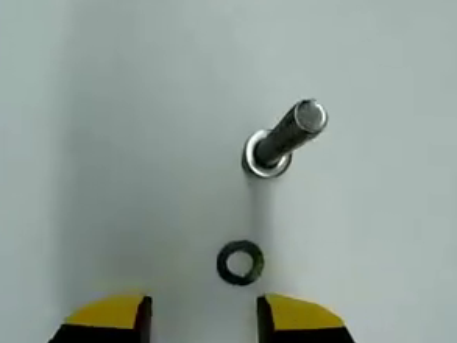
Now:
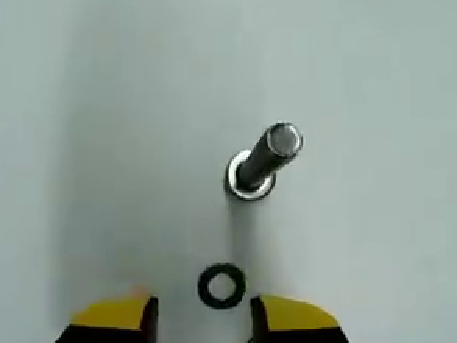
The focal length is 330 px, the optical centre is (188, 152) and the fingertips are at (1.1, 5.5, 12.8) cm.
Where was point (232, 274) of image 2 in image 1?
[250, 251]
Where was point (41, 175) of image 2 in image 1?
[48, 162]
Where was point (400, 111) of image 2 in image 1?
[407, 96]
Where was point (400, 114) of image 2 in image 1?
[407, 99]
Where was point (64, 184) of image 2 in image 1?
[71, 171]
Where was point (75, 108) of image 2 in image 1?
[83, 93]
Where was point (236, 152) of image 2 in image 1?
[252, 132]
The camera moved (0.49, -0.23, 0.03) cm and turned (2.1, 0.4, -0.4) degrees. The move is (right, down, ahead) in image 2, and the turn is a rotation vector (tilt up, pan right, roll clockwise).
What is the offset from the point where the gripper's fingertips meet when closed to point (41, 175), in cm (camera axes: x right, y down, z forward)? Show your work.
In image 1: (48, 162)
Lens distortion: too large to triangulate
Depth ≈ 14.1 cm
Right of the camera ≈ -6.8 cm
Down from the camera ≈ 1.1 cm
From the fingertips = (right, down, depth) − fingertips = (-6.8, 1.1, 14.1) − (1.1, 5.5, 12.8) = (-7.9, -4.4, 1.3) cm
Would the fingertips close on that exact spot? no
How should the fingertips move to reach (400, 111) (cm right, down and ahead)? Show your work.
In image 1: (407, 96)
Lens distortion: too large to triangulate
Depth ≈ 14.7 cm
Right of the camera ≈ 11.1 cm
Down from the camera ≈ -2.2 cm
From the fingertips = (right, down, depth) − fingertips = (11.1, -2.2, 14.7) − (1.1, 5.5, 12.8) = (10.0, -7.7, 1.9) cm
Would the fingertips close on that exact spot? no
